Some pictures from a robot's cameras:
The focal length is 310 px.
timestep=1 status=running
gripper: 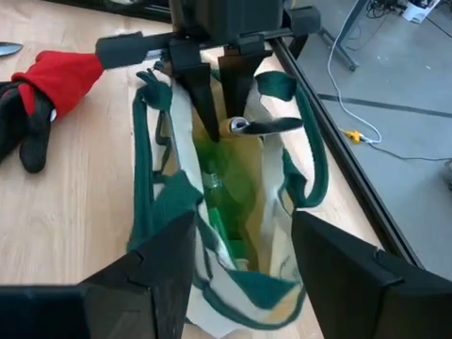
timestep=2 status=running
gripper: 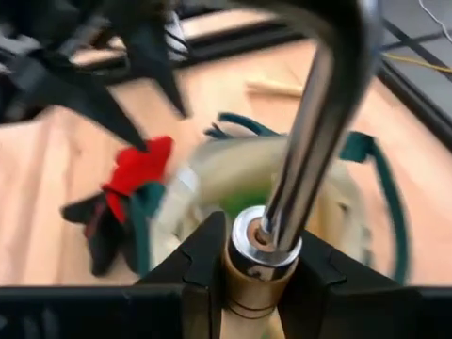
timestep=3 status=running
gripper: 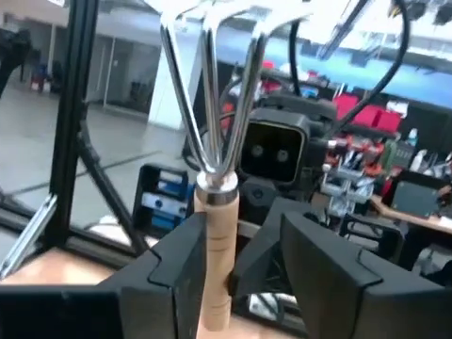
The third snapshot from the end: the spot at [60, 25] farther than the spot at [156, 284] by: 41 cm
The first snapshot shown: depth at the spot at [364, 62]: 293 cm
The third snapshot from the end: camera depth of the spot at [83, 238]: 28 cm
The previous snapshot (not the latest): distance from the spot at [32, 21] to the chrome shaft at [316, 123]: 19 cm
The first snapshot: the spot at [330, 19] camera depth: 320 cm
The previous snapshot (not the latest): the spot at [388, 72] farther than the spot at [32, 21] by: 30 cm
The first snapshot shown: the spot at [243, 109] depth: 25 cm
